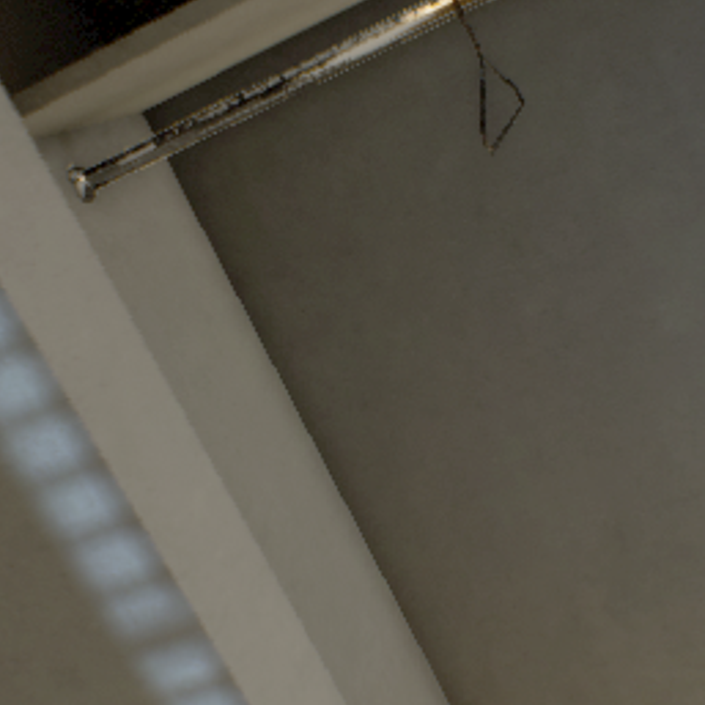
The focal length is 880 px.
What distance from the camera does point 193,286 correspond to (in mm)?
1211

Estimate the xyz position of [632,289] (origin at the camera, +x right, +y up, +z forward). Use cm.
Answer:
(40, 9, 121)

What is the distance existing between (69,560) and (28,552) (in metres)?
0.03

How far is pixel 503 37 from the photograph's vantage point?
3.68 ft

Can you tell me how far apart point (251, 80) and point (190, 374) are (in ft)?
1.37

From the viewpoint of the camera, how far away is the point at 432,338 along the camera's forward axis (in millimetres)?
1294

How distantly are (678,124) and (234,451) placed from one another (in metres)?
0.72

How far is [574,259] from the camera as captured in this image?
1210 mm

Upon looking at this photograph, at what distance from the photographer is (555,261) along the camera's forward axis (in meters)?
1.22

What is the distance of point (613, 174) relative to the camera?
1.16 meters

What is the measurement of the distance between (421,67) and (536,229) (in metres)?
0.27

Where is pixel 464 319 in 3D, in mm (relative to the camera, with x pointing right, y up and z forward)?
(167, 51, 1273)

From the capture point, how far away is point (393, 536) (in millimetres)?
1431

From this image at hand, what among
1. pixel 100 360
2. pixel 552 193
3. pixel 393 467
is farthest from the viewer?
pixel 393 467

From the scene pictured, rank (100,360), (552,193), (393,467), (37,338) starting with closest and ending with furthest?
1. (37,338)
2. (100,360)
3. (552,193)
4. (393,467)

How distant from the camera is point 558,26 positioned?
43.5 inches

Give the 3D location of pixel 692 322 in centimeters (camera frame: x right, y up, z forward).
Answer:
(48, 5, 121)

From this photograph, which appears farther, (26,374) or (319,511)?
(319,511)

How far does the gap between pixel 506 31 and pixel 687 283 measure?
423 mm

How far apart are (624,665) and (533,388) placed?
51cm

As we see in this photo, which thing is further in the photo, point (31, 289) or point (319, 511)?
point (319, 511)

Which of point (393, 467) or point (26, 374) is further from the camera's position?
point (393, 467)

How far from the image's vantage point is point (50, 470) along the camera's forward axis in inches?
25.0
